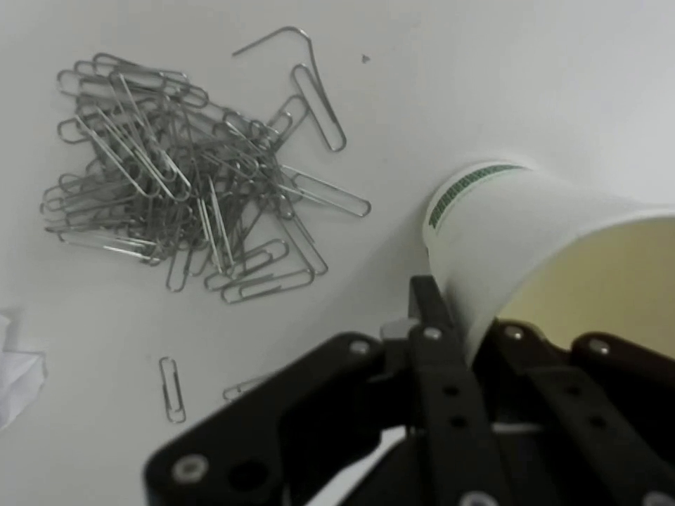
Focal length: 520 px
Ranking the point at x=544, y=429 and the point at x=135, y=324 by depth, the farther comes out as the point at x=135, y=324.
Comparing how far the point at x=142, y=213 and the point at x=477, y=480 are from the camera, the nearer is the point at x=477, y=480.
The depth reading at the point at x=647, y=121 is 207 mm.
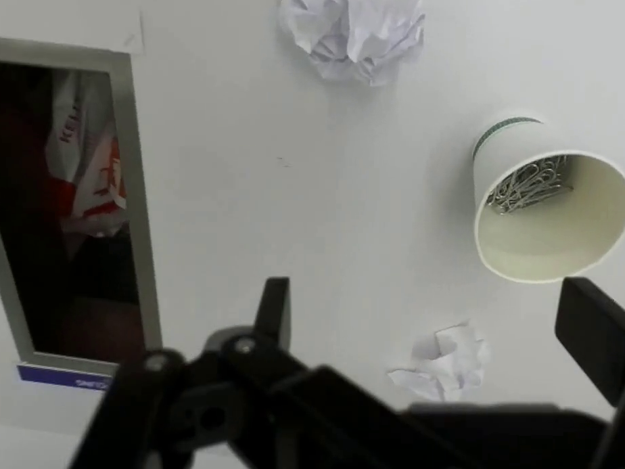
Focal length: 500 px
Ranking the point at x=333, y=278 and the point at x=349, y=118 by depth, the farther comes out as the point at x=333, y=278.
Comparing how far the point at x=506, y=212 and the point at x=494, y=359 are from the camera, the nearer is the point at x=506, y=212.
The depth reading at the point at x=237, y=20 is 348 mm.
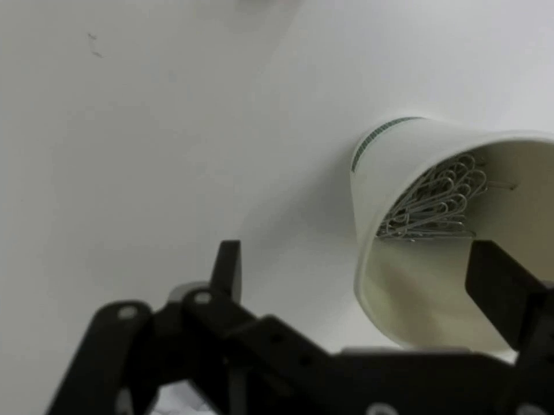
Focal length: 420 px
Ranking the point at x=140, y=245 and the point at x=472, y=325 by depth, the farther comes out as the point at x=140, y=245.
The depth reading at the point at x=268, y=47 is 216 mm.
